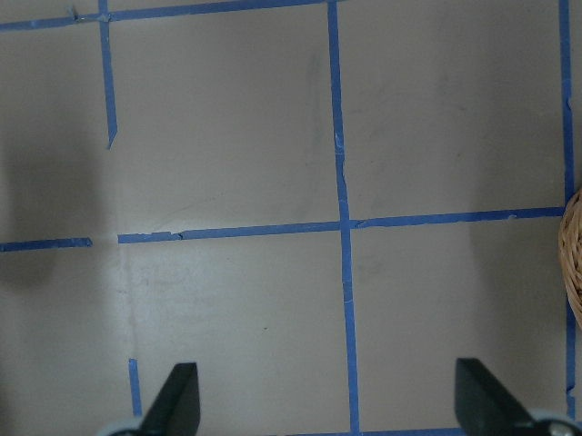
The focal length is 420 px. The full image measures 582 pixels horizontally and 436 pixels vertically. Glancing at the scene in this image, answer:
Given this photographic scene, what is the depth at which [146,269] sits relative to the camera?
1.525 ft

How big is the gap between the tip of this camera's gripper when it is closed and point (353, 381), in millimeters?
335

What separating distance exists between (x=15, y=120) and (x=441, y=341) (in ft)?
1.722

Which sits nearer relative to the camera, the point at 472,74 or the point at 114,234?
the point at 472,74

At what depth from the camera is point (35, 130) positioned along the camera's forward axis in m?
0.457

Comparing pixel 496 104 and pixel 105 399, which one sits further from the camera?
pixel 105 399

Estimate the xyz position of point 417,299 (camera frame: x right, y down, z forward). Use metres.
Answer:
(0.132, 0.092, 0.456)

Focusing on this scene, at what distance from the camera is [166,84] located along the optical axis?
448mm

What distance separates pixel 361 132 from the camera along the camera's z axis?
444 mm

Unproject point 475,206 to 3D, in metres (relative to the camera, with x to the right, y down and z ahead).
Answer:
(0.190, -0.009, 0.446)

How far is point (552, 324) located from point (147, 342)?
1.460ft

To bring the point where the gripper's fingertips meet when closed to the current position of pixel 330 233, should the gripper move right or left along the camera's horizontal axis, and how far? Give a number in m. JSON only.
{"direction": "right", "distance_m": 0.026}

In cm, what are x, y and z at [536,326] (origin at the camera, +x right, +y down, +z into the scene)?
(25.9, 12.1, 45.4)

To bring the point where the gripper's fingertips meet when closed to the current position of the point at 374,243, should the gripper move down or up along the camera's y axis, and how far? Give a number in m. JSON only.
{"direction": "up", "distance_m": 0.029}

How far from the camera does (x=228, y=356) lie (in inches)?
18.48

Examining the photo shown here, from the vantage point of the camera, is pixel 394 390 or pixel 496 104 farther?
pixel 394 390

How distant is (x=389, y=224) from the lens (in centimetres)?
45.1

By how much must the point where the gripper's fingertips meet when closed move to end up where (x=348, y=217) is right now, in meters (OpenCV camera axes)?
(0.045, -0.057, 0.292)

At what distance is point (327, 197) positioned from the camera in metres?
0.451

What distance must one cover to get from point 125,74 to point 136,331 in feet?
0.926

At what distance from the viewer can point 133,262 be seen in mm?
465

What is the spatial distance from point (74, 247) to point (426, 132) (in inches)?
15.87

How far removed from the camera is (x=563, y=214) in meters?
0.442

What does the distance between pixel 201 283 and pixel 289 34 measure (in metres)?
0.283

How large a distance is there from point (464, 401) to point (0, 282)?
514 mm
